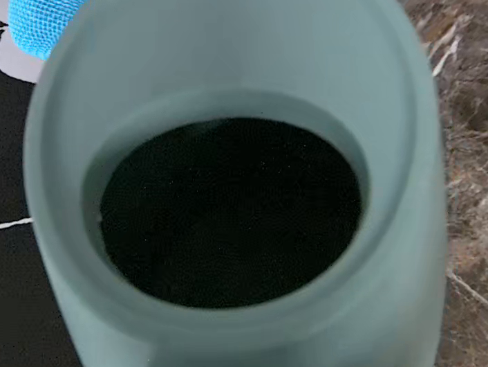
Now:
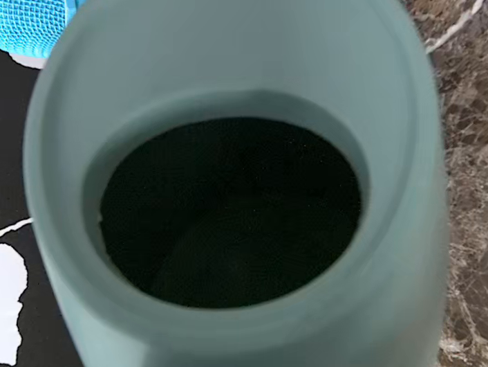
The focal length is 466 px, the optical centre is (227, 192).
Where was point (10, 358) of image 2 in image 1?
out of view
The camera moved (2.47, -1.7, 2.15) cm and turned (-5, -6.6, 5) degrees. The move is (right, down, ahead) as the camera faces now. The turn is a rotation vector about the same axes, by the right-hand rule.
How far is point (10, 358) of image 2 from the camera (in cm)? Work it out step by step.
Same point in image 1: out of view, so can't triangulate
Depth ≈ 37.2 cm
